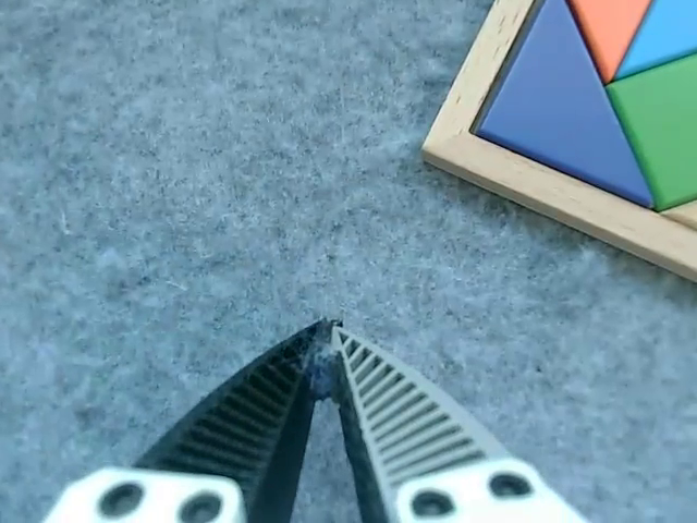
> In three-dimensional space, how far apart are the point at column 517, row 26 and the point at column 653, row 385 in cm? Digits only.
10.2
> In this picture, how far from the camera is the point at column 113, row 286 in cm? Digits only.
14.2
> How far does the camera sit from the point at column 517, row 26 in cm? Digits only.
13.4
